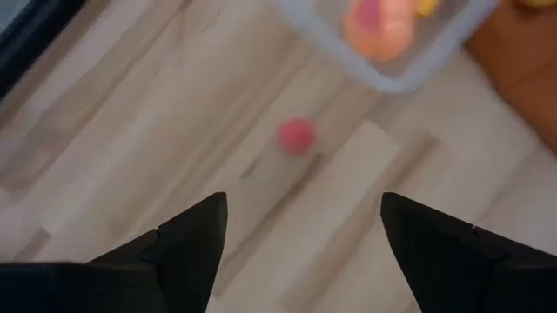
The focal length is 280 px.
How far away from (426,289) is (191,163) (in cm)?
20.1

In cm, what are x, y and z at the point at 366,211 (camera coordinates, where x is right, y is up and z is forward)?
(7.5, -4.5, 24.5)

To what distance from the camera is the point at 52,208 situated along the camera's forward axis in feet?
0.777

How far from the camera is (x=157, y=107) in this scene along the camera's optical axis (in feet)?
0.784

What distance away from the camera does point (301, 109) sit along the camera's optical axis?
0.798 ft

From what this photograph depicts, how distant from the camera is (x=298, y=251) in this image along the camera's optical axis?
24.4cm

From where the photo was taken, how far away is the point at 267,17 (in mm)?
242

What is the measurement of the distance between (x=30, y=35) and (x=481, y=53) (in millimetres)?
379

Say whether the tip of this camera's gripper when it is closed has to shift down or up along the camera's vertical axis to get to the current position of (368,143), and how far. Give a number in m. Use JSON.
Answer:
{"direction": "up", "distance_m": 0.034}

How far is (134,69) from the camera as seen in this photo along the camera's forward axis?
23.9 cm

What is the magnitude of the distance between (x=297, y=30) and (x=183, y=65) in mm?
102

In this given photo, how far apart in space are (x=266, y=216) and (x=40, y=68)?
22.9 centimetres

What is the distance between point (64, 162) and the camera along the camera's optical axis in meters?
0.237

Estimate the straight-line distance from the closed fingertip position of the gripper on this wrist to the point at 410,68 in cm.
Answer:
13.0

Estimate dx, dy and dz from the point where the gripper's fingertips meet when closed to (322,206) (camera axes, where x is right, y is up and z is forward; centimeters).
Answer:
(2.6, -2.1, 13.4)

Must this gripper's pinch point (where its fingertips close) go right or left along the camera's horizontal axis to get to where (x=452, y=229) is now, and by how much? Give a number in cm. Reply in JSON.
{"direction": "right", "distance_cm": 3.5}

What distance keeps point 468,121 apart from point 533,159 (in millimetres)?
69

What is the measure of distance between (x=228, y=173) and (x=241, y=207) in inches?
1.22

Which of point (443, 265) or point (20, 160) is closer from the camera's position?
point (443, 265)

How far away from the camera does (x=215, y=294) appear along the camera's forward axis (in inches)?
9.48

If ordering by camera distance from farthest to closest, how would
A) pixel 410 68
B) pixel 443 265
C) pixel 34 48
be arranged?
pixel 34 48
pixel 410 68
pixel 443 265

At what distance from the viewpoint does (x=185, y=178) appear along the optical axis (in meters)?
0.240

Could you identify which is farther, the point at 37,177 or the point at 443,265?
the point at 37,177

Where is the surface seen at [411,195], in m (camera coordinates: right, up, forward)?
(0.115, -0.031, 0.247)

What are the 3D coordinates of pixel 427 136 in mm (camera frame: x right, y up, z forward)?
(130, 20, 247)

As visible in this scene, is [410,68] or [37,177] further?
[37,177]

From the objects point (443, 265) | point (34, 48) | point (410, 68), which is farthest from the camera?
point (34, 48)
